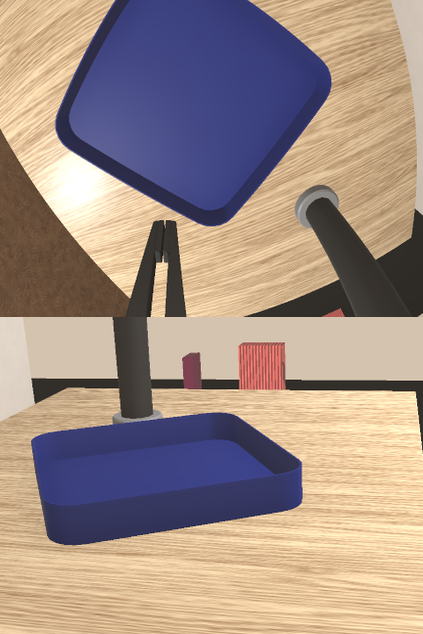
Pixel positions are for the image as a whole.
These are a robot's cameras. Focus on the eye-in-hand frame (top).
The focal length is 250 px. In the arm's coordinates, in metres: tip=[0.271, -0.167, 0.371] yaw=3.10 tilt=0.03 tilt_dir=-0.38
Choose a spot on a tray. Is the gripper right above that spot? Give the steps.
Tray: at (191, 101)
Where the gripper would land: (186, 104)
Gap right in the picture ≈ 0.008 m
Gap up in the picture ≈ 0.004 m
Picture right, in the arm's axes = (cos(yaw), sin(yaw)) = (cos(3.10), sin(3.10)) = (-0.999, 0.042)
Picture up, in the arm's axes = (-sin(yaw), cos(yaw)) = (-0.042, -0.999)
Move = gap right × picture right + gap up × picture up = 0.008 × (-0.999, 0.042) + 0.004 × (-0.042, -0.999) = (-0.008, -0.004) m
New position = tip + move = (0.271, -0.167) + (-0.008, -0.004) = (0.263, -0.171) m
Distance to move = √((-0.008)² + (-0.004)²) = 0.009 m
Lined up (within 0.02 m)? 0.009 < 0.02, so yes
